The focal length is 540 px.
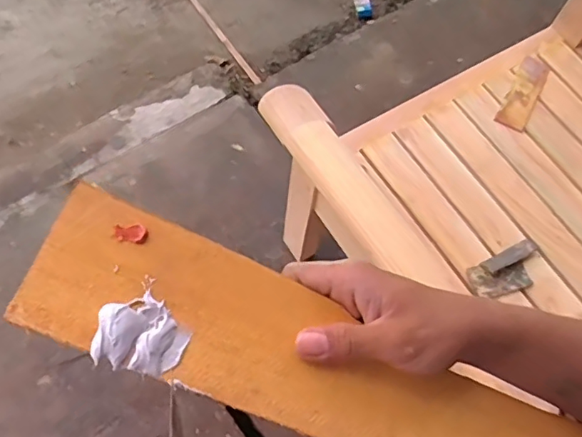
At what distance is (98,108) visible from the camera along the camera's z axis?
1.806 meters

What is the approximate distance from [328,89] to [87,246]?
61.22 inches

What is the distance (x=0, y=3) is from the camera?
6.670 ft

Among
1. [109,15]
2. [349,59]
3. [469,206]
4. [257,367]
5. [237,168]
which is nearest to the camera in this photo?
[257,367]

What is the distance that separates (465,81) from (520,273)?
1.501ft

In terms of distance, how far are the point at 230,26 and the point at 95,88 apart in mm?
511

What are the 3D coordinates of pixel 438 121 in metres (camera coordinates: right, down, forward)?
(0.317, -0.209, 1.183)

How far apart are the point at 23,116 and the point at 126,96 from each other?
1.115ft

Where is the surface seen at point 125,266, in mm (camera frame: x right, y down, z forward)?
(-85, 25, 278)

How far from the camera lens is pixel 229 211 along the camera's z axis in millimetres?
1553

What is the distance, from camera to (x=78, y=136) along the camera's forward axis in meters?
1.560

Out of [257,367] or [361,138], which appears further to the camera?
[361,138]

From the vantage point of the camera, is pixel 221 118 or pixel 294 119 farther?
pixel 221 118

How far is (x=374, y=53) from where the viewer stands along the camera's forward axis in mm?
1801

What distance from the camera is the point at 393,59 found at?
1811 mm

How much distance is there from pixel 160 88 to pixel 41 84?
463 millimetres

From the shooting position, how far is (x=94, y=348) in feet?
0.838

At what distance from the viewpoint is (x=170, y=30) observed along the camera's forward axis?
1.995m

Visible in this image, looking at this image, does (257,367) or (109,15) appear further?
(109,15)

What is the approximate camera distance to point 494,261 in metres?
1.032

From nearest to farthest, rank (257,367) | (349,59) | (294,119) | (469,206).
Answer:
(257,367) → (294,119) → (469,206) → (349,59)

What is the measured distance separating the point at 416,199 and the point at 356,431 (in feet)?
2.733

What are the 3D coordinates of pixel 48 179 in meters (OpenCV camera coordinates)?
(-0.682, -0.109, 1.524)
